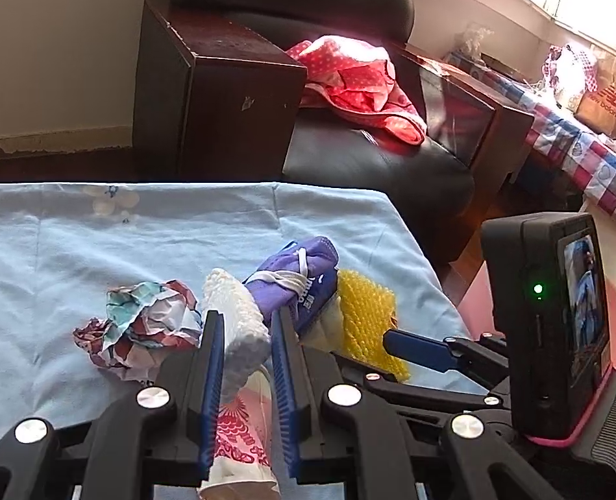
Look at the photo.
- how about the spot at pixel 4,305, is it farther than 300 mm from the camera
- nope
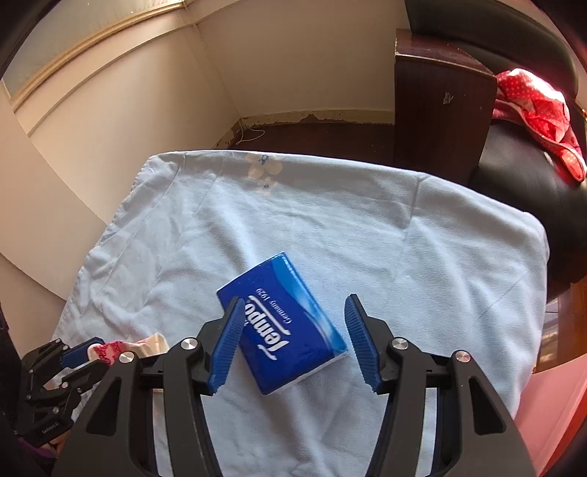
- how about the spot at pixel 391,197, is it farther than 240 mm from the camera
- nope
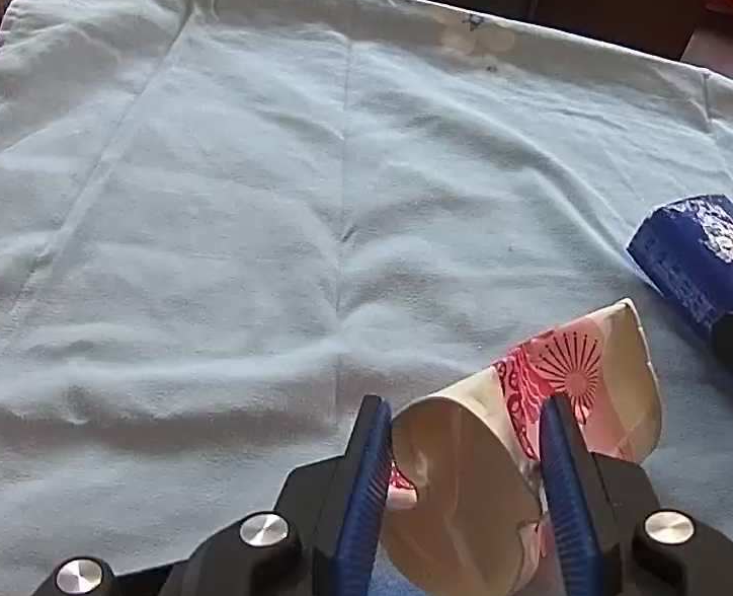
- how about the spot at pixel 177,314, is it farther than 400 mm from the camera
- nope
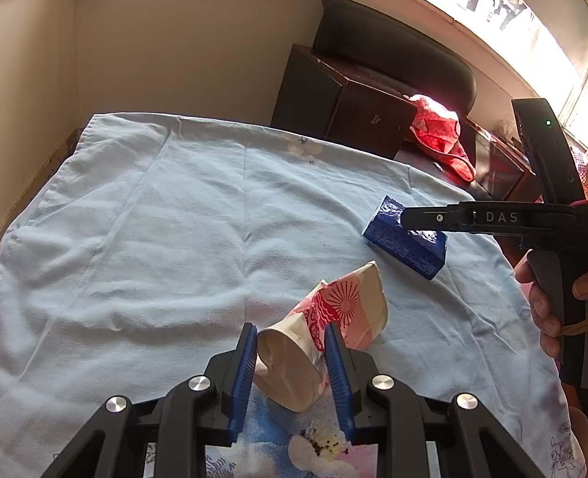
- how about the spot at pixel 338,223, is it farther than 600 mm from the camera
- nope
